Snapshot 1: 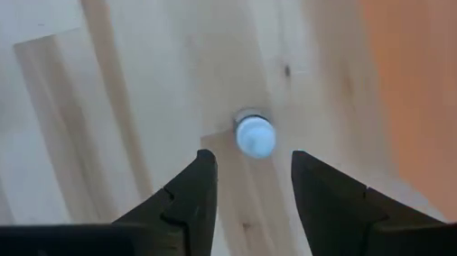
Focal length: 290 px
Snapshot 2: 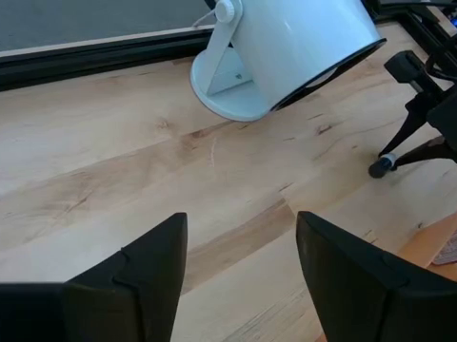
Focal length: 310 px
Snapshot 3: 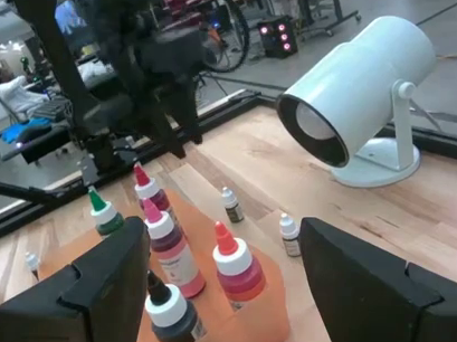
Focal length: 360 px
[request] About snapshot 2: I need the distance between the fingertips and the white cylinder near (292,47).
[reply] 173 millimeters.
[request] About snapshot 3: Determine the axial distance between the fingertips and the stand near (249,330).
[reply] 117 millimeters.
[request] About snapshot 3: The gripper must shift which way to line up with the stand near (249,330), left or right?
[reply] Right.
